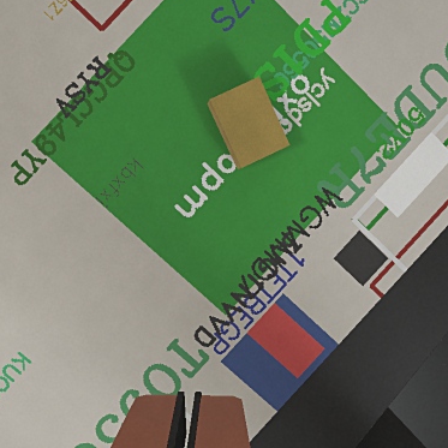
- fingertip centering move for the block at (248,123): right 0.9 cm; up 1.4 cm
- the surface at (336,167) offset left or right of the jaws: right 6.2 cm
- the surface at (336,172) lateral offset from jaws: right 6.2 cm
- distance from fingertips to the surface at (316,126): 23.1 cm
